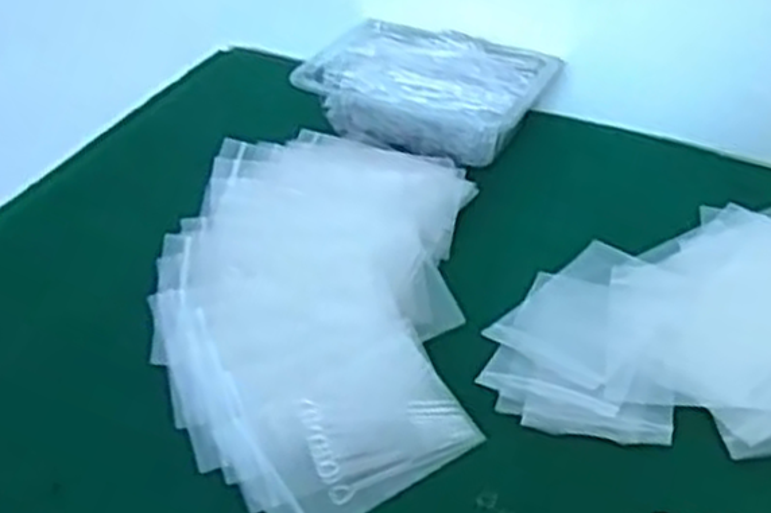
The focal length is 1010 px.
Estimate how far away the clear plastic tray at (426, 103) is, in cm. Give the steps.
Opposite edges: (302, 63), (523, 119)
Physical span ≈ 17.8 cm
Span in the image = sqrt((523 - 302)^2 + (119 - 63)^2) = 228 px
Depth = focal length * physical span / span in the image = 1010 * 17.8 / 228 = 78.9 cm
